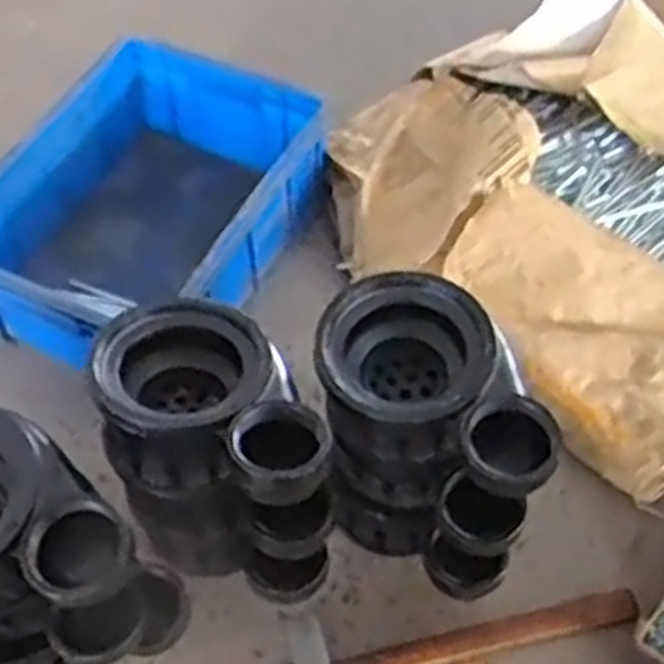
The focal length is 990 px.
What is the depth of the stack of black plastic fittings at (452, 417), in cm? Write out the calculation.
Edge pixels: (444, 278), (444, 594)
Real size ≈ 28.0 cm
Size in the image = 594 - 278 = 316 px
Distance = focal length × real size / size in the image = 990 × 28.0 / 316 = 87.7 cm
